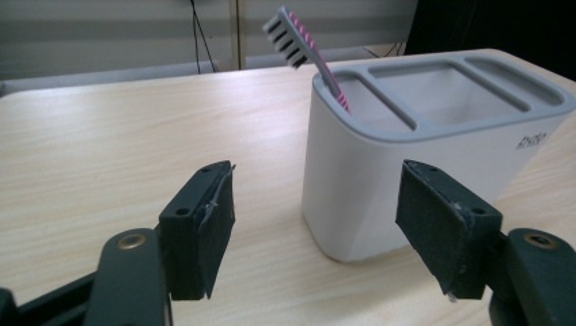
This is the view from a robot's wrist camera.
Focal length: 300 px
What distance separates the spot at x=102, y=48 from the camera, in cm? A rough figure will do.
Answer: 121
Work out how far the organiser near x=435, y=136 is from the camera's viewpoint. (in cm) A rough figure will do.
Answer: 13
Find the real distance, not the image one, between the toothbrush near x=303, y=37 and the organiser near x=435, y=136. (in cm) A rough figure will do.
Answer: 8
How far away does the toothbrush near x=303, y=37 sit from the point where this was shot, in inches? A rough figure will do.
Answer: 6
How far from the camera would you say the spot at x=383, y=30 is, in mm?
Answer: 1677
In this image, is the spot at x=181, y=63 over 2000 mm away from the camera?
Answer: nope
